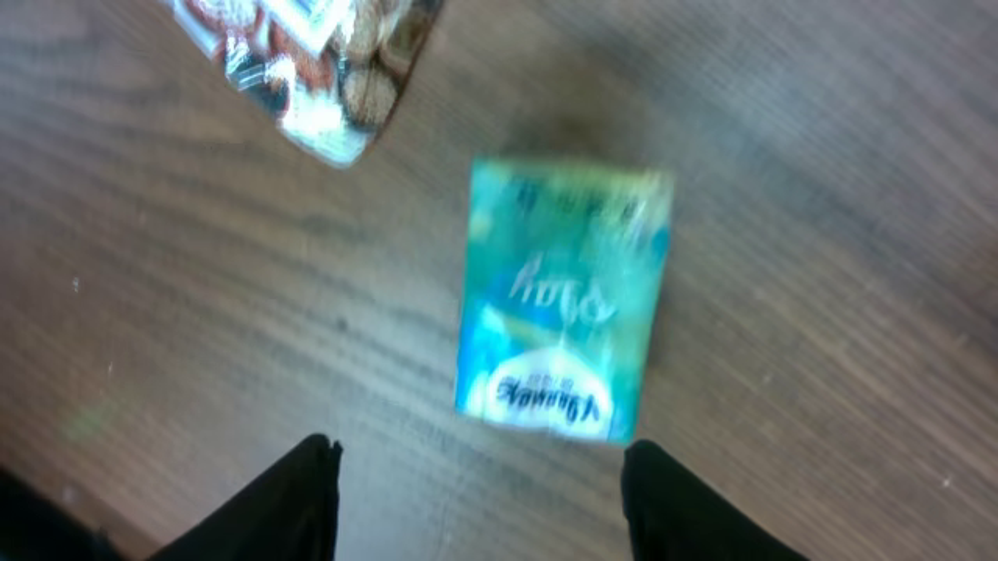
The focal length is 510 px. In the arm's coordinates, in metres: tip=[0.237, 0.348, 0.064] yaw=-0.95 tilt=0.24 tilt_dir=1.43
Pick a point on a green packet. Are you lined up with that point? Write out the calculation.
Green packet: at (569, 217)
Going straight down, the gripper lands at: (523, 365)
Error right in the picture ≈ 0.010 m
Error up in the picture ≈ 0.040 m
Picture right, in the arm's axes = (cos(yaw), sin(yaw)) = (cos(-0.95), sin(-0.95)) = (0.582, -0.813)
Picture up, in the arm's axes = (-sin(yaw), cos(yaw)) = (0.813, 0.582)
Move = error right × picture right + error up × picture up = 0.010 × (0.582, -0.813) + 0.040 × (0.813, 0.582) = (0.038, 0.015) m
Target = tip + move = (0.237, 0.348) + (0.038, 0.015) = (0.275, 0.363) m
Distance to move = √(0.038² + 0.015²) = 0.041 m
Lined up (within 0.02 m)? 0.041 ≥ 0.02, so no
